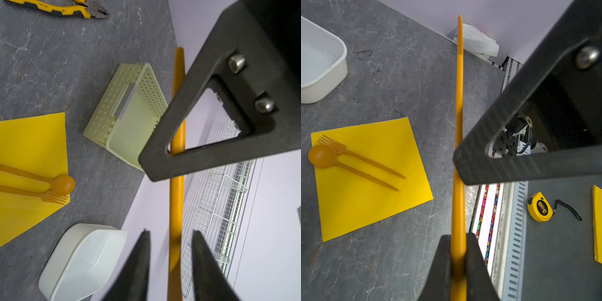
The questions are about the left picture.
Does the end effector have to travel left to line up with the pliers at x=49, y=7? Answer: Yes
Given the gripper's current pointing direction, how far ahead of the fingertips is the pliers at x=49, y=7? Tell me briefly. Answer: 24.6 cm.
